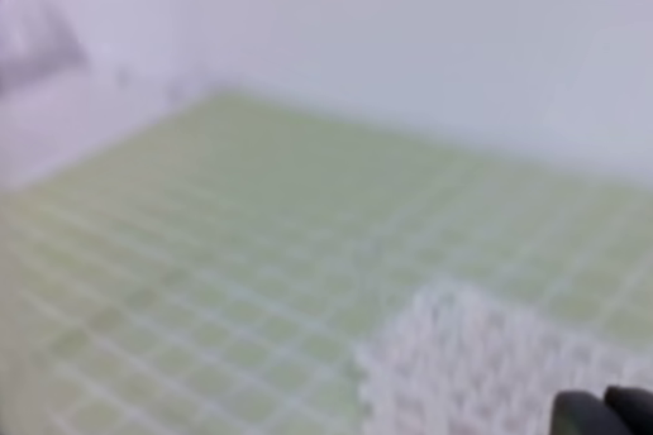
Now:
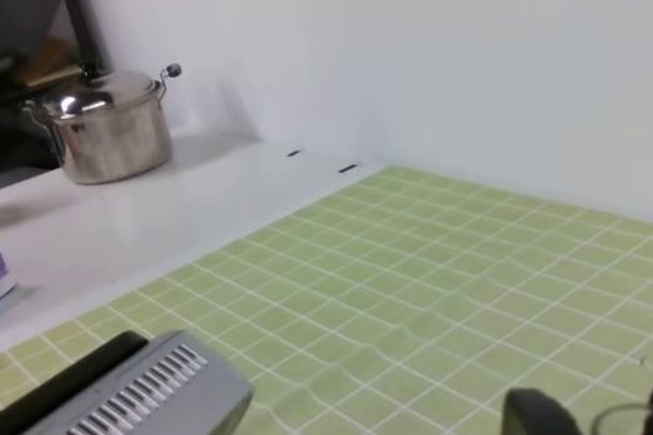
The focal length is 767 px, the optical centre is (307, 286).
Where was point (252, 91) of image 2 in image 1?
[75, 9]
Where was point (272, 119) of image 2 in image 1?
[98, 38]
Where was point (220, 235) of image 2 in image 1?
[43, 157]
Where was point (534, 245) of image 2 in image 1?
[336, 156]
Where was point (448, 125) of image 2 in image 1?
[262, 43]
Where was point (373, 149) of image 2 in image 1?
[198, 68]
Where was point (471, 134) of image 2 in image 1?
[283, 52]
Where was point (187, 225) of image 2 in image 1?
[10, 148]
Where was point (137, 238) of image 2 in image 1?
out of view
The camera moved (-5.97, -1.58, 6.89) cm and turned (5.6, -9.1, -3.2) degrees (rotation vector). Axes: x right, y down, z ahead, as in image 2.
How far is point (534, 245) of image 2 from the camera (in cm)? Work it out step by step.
Match in image 1: (336, 156)
Lens distortion: small
Corrected for the turn = (336, 156) rotated by (-5.6, 9.1, 3.2) degrees = (464, 236)
Parallax in x = 464 - 534 = -70 px
Pixels from centre = 464 - 307 = 157 px
Depth = (focal length * move right - pixels from centre * move ahead) / parallax = (767 * (-5.97) - 157 * 6.89) / (-70) = (-4578.99 - 1081.73) / (-70) = -5660.72 / (-70) = 80.9 cm
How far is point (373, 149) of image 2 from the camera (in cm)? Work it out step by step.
Match in image 1: (198, 68)
Lens distortion: small
Corrected for the turn = (198, 68) rotated by (-5.6, 9.1, 3.2) degrees = (332, 146)
Parallax in x = 332 - 373 = -41 px
Pixels from centre = 332 - 307 = 25 px
Depth = (focal length * move right - pixels from centre * move ahead) / parallax = (767 * (-5.97) - 25 * 6.89) / (-41) = (-4578.99 - 172.25) / (-41) = -4751.24 / (-41) = 115.9 cm
